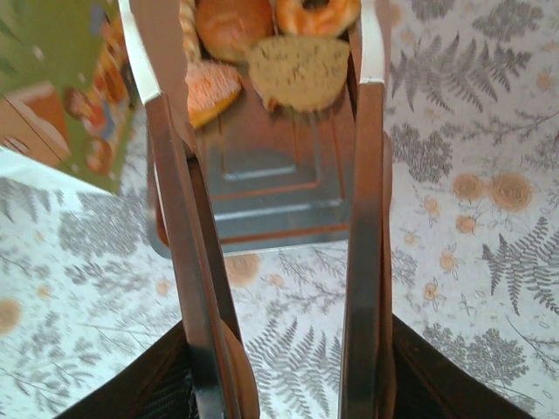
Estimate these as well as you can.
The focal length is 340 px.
Prompt: Can you tell how far the bread seen at (298, 70) is from the camera?
Options: 37.8 centimetres | 53.7 centimetres | 76.4 centimetres
Response: 37.8 centimetres

Prompt: Can the hand, opened 14 centimetres, get around the bread seen at (298, 70)?
Options: No | Yes
Response: Yes

Prompt: depth from camera for the tray seen at (271, 192)
Options: 18.6 centimetres | 26.4 centimetres | 37.5 centimetres | 13.1 centimetres
Response: 37.5 centimetres

